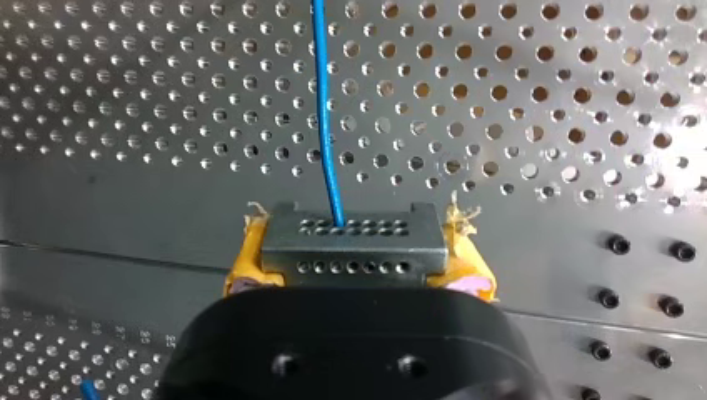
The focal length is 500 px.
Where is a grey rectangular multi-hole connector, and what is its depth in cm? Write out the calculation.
Position in the image: (386, 250)
Opposite edges: (264, 245), (444, 245)
Size in the image = 444 - 264 = 180 px
Real size ~ 4.2 cm
Depth = focal length * real size / size in the image = 500 * 4.2 / 180 = 11.7 cm
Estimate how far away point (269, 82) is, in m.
0.290
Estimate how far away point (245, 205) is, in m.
0.310
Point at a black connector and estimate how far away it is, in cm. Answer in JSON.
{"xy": [617, 242], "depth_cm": 26.0}
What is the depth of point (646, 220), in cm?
25.6
